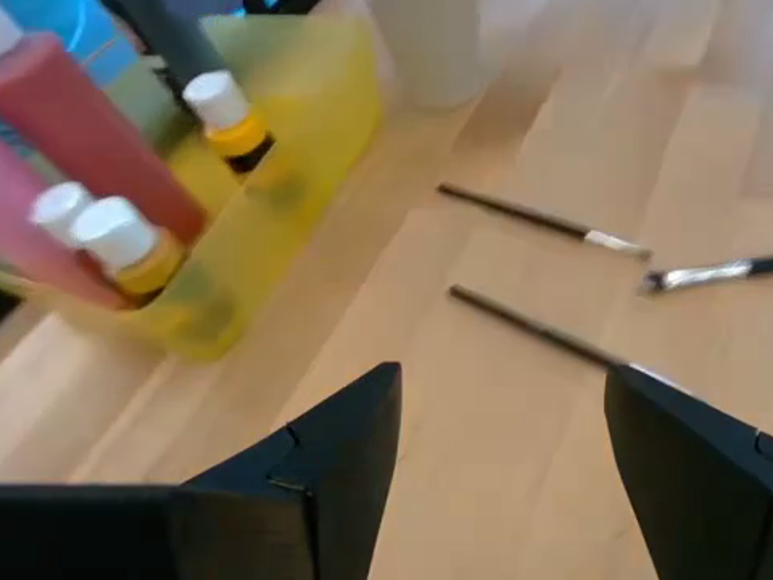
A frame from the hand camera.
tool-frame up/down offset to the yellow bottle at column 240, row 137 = 3.9cm up
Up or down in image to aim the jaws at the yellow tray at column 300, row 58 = up
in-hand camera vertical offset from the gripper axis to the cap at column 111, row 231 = 0.3cm up
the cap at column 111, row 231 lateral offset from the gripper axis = 16.4cm left
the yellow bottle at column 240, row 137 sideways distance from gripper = 13.3cm left
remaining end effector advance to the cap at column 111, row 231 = 13.0cm
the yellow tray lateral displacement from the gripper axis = 13.2cm left
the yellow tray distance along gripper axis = 34.8cm
